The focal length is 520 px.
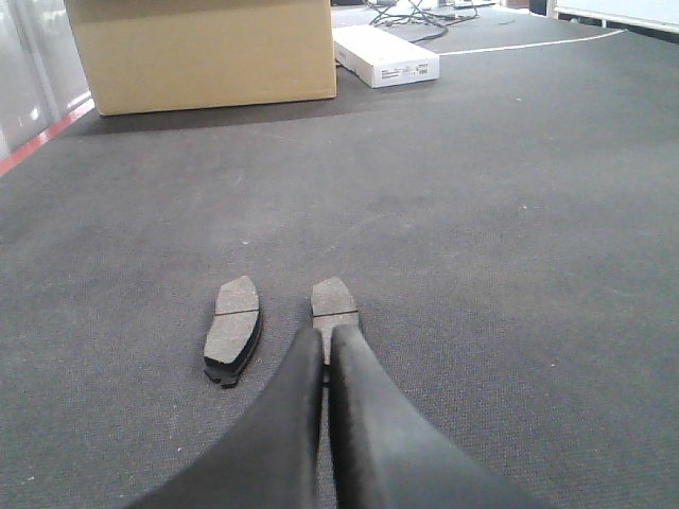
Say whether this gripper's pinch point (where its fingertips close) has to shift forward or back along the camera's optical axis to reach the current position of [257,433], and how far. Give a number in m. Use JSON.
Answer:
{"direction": "back", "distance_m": 0.045}

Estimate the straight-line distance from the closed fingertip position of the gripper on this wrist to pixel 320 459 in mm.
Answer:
194

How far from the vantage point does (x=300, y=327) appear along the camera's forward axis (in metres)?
0.389

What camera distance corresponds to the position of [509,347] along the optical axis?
35.2cm

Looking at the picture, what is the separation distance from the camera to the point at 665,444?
277mm

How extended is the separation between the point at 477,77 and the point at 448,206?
0.605 metres

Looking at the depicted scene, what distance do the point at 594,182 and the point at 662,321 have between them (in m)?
0.243

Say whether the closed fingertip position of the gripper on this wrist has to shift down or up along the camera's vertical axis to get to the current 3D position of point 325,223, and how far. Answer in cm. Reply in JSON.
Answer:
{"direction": "up", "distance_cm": 3.8}

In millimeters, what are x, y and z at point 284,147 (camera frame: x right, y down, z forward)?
(-61, -121, 764)

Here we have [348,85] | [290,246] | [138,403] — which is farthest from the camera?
[348,85]

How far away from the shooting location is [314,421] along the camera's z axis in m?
0.094

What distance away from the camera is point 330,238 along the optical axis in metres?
0.509

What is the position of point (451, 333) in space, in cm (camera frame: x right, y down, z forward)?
(8.7, 7.2, 36.9)

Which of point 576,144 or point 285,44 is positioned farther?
point 285,44

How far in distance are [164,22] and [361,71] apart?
41.0 cm

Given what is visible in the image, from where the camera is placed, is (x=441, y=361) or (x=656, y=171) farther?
(x=656, y=171)

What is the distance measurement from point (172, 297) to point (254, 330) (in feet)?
0.340

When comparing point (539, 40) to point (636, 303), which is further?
point (539, 40)

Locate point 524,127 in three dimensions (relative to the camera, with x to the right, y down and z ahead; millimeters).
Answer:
(281, -147, 751)

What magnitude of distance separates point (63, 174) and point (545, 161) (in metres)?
0.642

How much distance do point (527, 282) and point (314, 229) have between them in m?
0.209

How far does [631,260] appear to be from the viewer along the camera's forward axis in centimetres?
42.9

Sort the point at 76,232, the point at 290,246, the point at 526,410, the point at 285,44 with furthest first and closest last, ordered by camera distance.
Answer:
the point at 285,44 > the point at 76,232 > the point at 290,246 > the point at 526,410

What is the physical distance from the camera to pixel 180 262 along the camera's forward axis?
49.1 centimetres

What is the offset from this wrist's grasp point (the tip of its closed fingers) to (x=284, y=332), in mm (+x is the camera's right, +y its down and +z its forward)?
(-31, 45, 265)

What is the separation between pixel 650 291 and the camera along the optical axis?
0.392m

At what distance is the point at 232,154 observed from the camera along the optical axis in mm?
759
